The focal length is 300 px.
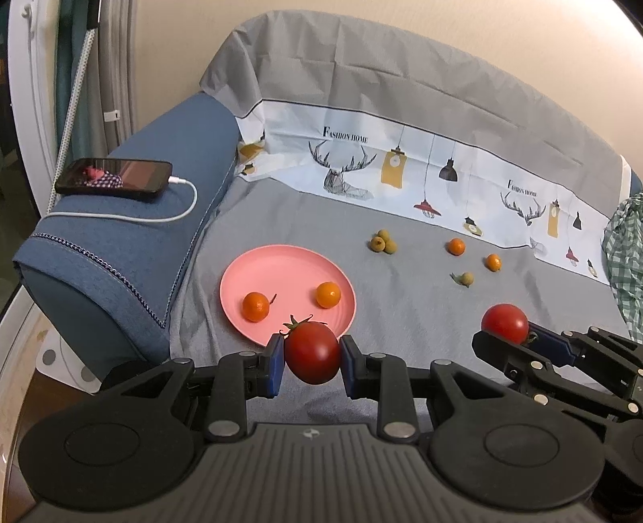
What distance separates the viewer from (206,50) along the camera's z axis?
72.7 centimetres

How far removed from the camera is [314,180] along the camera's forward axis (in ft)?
2.324

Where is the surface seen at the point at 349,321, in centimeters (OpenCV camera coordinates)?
(5.1, 7.3, 41.3)

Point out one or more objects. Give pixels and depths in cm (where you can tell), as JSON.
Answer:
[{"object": "printed grey sheet", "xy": [402, 306], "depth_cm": 48.3}, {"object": "green checked cloth", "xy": [625, 258]}, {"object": "blue sofa armrest", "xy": [187, 144], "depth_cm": 44.9}, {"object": "pink plate", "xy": [281, 266], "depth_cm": 48.2}, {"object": "phone", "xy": [115, 179], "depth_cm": 30.1}, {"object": "red tomato", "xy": [312, 353], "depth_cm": 13.1}]

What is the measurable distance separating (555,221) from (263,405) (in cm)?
102.6

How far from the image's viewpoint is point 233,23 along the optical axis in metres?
0.665

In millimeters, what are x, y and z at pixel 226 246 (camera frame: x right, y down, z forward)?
(-141, -36, 473)

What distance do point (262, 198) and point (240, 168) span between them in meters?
0.149

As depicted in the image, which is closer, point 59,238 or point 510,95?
point 59,238

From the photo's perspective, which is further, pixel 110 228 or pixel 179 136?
pixel 179 136

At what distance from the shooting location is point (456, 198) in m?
0.765

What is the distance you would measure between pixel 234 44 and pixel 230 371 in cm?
78.1

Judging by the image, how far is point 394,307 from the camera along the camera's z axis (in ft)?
1.567

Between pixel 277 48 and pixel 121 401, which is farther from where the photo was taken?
pixel 277 48

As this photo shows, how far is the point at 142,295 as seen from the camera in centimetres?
27.9

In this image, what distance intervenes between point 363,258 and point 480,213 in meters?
0.461

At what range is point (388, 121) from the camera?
709mm

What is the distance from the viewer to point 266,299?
1.314 feet
